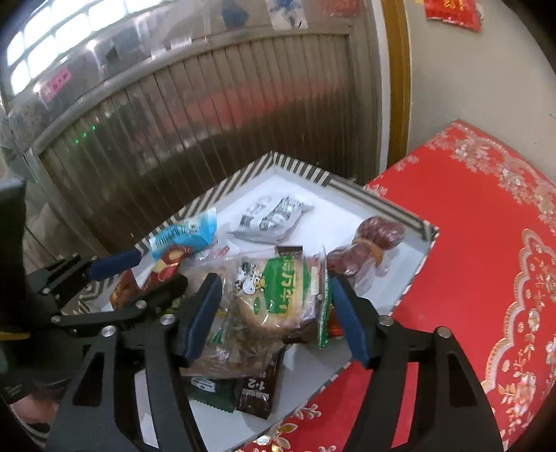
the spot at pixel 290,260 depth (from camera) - 5 inches
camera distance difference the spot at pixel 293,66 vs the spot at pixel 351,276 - 7 inches
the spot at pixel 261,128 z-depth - 13 inches
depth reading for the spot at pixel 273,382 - 5 inches
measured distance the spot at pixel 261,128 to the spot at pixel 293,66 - 5 inches
